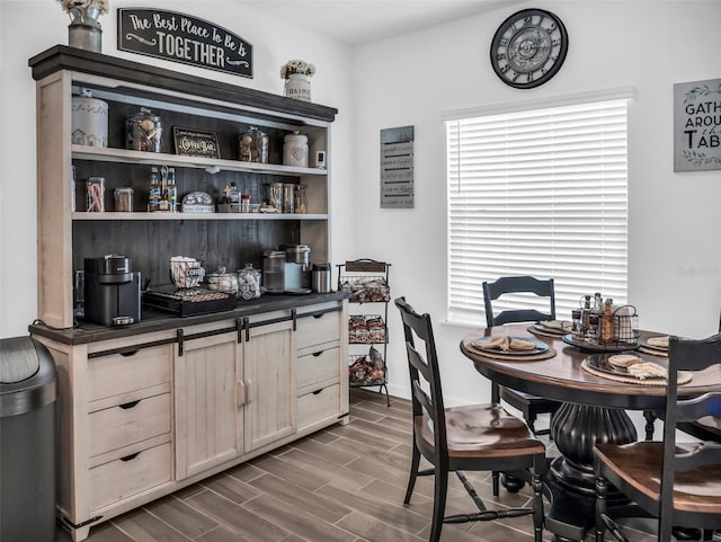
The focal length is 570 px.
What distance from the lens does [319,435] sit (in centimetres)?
353

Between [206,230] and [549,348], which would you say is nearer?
[549,348]

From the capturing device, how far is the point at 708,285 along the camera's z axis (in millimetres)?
3012

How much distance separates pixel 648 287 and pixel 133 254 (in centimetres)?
286

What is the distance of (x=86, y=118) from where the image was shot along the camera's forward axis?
2.59m

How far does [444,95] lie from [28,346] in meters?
2.96

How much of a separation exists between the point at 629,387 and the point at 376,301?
2280 mm

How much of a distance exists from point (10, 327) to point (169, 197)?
0.97m

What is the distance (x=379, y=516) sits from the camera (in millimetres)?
2570

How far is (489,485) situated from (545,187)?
1830 mm

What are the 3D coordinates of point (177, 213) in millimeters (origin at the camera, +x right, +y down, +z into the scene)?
(-946, -297, 2938)

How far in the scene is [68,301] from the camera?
2.44 meters

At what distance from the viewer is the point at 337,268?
4355mm

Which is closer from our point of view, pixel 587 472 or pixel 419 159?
pixel 587 472

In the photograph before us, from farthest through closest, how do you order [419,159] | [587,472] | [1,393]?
[419,159], [587,472], [1,393]

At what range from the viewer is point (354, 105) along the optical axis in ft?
14.6

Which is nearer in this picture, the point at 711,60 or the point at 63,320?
the point at 63,320

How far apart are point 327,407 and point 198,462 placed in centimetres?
96

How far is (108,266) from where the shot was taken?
2.50m

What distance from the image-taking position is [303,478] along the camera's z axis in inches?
116

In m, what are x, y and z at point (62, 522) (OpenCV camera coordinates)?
(-1.28, 1.08, 2.45)

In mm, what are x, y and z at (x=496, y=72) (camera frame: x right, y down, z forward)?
(880, -1285, 3684)

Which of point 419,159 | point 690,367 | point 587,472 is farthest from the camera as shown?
point 419,159
